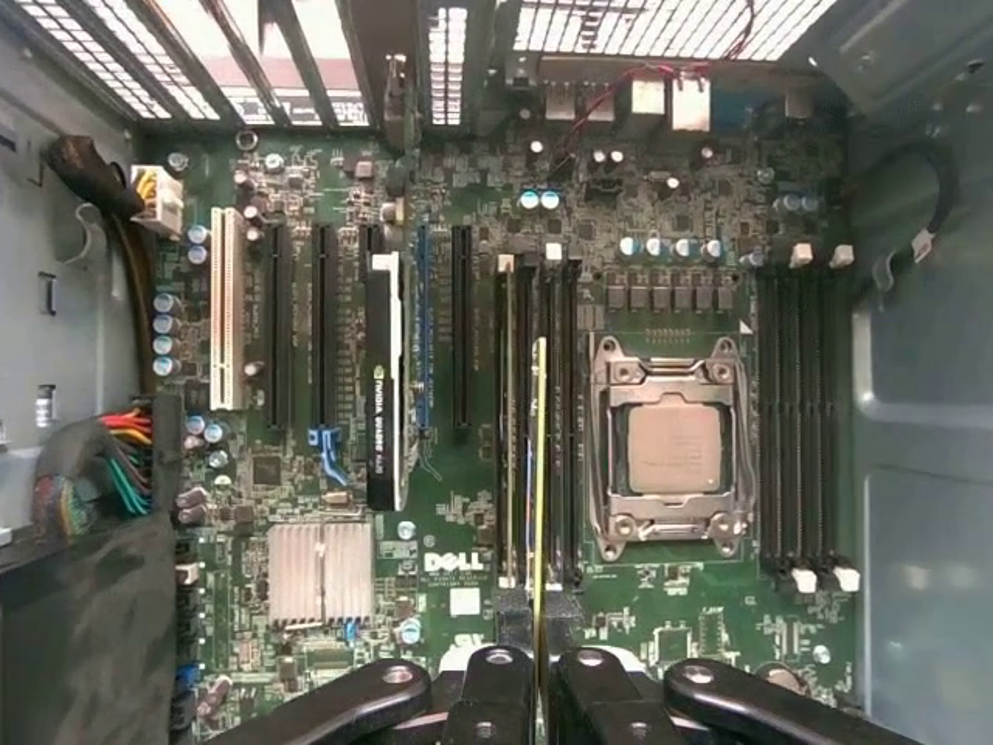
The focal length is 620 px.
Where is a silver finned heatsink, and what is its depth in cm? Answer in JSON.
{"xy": [321, 573], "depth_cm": 26.4}
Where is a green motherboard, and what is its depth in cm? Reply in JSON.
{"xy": [683, 623], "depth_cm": 28.6}
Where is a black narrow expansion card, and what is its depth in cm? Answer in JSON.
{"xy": [384, 381], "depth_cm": 20.8}
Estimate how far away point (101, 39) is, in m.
0.20
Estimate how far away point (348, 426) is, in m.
0.27
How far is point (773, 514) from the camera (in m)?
0.29
